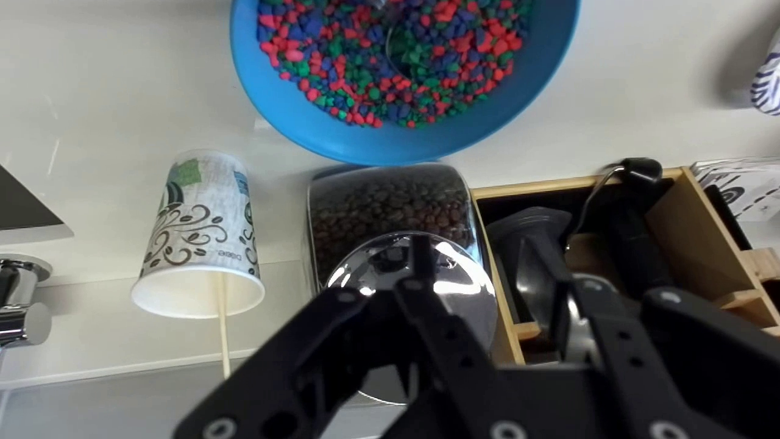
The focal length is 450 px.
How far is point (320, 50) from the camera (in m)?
0.253
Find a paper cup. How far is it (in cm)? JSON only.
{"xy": [201, 232], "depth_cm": 31.8}
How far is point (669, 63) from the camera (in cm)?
35.2
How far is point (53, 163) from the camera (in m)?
0.341
